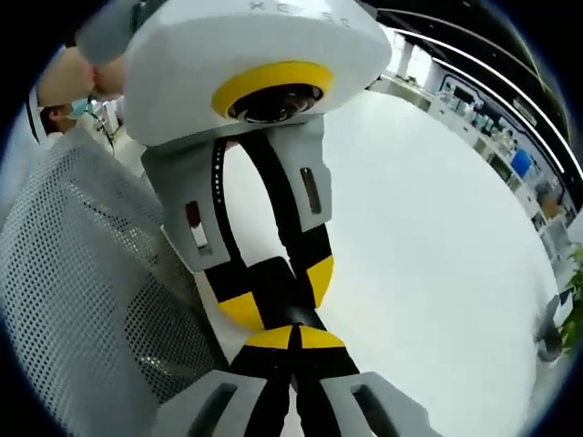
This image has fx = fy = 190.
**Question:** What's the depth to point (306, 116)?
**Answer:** 3.3 in from the camera.

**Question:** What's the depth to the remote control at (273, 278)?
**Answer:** 6.2 in from the camera.

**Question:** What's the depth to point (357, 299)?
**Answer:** 6.4 in from the camera.

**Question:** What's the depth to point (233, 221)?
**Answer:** 7.8 in from the camera.

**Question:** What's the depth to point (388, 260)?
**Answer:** 7.4 in from the camera.

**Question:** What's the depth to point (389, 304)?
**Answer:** 6.3 in from the camera.

